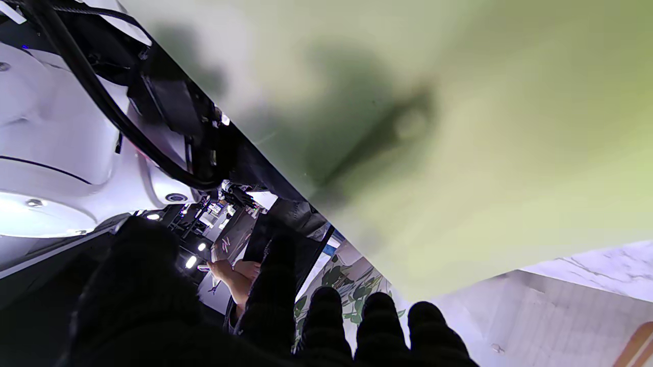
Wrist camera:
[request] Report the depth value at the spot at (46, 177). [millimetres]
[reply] 144 mm
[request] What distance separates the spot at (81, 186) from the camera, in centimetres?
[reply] 15.4 cm
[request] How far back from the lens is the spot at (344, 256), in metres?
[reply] 0.912 m
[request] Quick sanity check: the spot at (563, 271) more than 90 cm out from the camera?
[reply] no
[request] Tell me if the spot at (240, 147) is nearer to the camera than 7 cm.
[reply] no
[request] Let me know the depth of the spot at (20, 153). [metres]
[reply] 0.138 m
